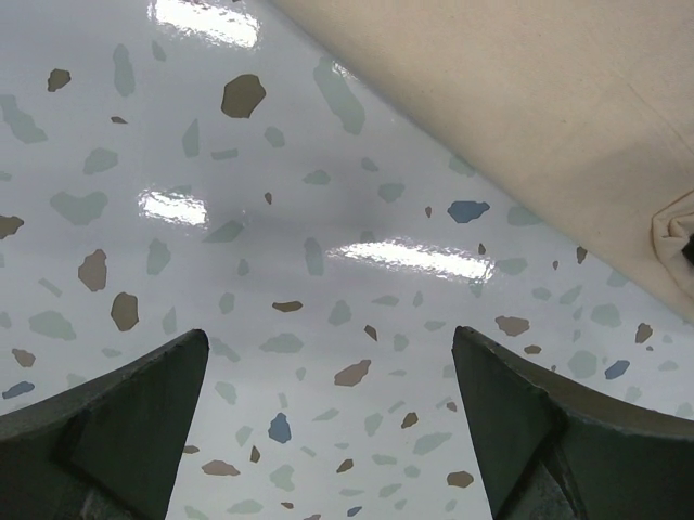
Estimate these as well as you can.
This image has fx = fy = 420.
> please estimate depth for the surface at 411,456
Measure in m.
0.256 m.
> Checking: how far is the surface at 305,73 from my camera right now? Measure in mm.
165 mm.
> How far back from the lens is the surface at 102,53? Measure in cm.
15.4 cm.
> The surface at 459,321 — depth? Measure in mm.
221 mm.
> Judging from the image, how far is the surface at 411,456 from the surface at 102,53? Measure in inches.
10.0 in.
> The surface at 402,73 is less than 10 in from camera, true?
Yes.
